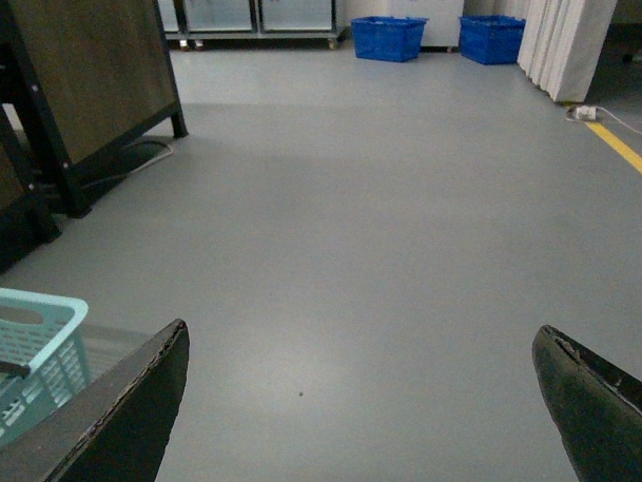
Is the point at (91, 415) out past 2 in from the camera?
yep
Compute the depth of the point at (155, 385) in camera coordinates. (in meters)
0.08 m
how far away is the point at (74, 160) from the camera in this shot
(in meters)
1.19 m
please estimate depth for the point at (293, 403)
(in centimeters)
68 cm
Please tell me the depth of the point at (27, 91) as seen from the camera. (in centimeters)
103 cm
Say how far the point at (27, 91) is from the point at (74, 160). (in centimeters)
21 cm
